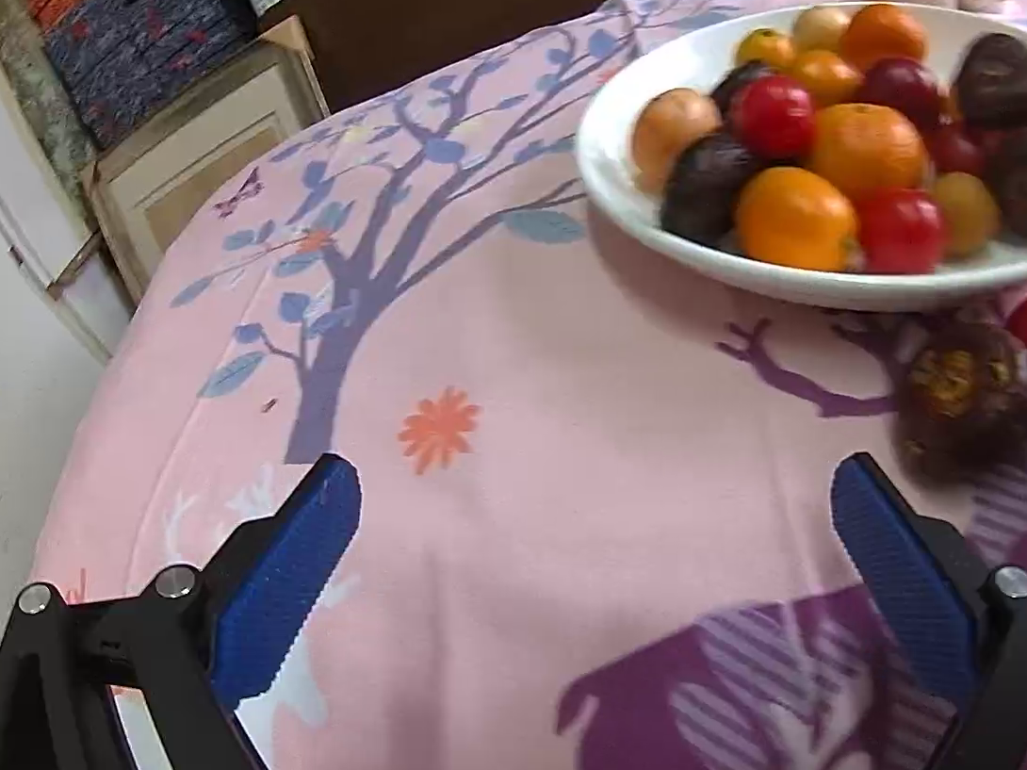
Query: Sorting the image centre and the white plate at (694, 58) by x descending, which comes first, the object or the centre? Format: JSON
Result: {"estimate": "the object"}
Query: If the frame stays fixed, which way must the picture move to put the dark fruit at (709, 173) in the centre, left or right? Format: JSON
Result: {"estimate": "left"}
Query: Would a gripper entering from the right border of the photo reach the dark fruit at (709, 173) sooner than one entering from the left border? Format: JSON
Result: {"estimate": "yes"}
